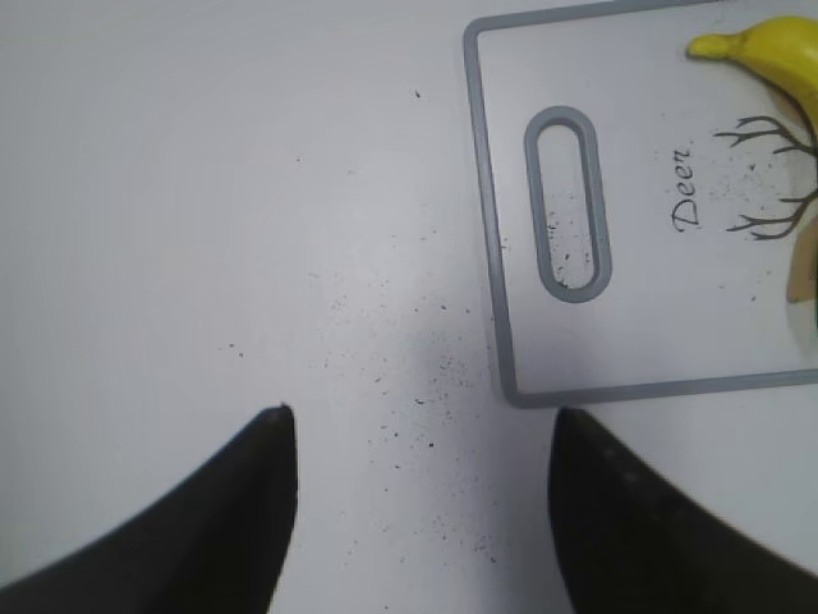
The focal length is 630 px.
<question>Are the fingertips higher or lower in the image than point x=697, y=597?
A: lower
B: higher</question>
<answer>B</answer>
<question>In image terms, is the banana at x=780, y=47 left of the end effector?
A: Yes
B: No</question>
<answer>B</answer>
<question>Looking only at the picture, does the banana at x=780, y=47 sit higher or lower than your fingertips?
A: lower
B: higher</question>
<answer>B</answer>
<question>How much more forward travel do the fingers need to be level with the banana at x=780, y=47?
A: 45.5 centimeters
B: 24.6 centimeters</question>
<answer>B</answer>
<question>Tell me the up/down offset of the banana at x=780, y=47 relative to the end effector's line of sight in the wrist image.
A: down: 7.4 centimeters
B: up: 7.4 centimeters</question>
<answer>B</answer>
